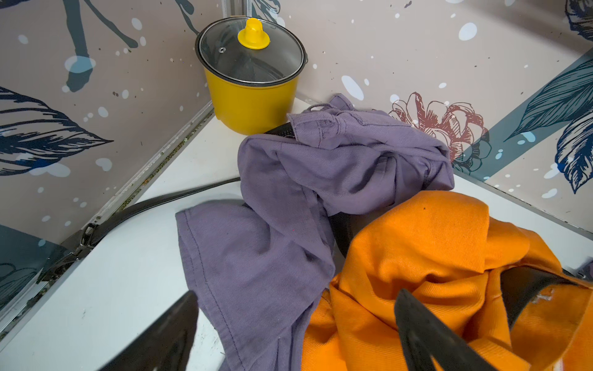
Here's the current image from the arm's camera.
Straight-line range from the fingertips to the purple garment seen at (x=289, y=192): 20 centimeters.
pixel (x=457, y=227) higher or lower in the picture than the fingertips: Higher.
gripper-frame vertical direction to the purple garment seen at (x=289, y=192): Down.
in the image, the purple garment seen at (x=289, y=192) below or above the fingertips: Above.
